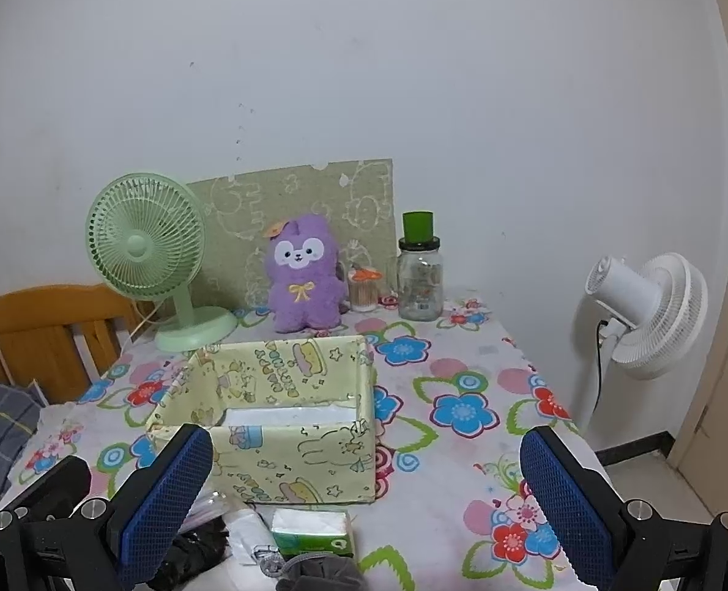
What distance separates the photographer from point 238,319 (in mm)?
733

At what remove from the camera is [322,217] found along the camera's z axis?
727 mm

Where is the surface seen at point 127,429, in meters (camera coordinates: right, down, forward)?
(-0.318, 0.175, 0.409)

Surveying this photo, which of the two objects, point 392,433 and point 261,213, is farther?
point 261,213

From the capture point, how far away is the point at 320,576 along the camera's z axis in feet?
0.62

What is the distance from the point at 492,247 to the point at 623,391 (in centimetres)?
67.5

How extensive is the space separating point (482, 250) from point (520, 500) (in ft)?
1.87

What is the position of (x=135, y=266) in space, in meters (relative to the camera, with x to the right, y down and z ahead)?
(-0.358, -0.052, 0.514)

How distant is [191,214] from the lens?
0.53 meters

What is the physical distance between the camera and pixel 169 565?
18.5 centimetres

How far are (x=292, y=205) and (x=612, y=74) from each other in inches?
31.81

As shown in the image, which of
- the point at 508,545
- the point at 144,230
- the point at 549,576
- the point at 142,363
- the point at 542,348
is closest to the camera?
the point at 549,576

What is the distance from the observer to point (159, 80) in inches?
23.99

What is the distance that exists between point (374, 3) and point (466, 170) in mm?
399

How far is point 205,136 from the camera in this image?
0.66 m

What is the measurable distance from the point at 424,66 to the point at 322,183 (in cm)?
31.4

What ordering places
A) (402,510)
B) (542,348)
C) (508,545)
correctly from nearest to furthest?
(508,545)
(402,510)
(542,348)

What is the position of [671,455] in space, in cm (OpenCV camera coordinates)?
(115.0, 57.0, 95.5)

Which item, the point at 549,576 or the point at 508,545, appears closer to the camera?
the point at 549,576

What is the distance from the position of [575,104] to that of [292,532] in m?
0.90

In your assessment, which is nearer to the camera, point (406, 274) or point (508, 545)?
point (508, 545)

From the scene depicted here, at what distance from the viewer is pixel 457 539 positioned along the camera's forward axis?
0.26m

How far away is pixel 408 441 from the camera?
1.239ft
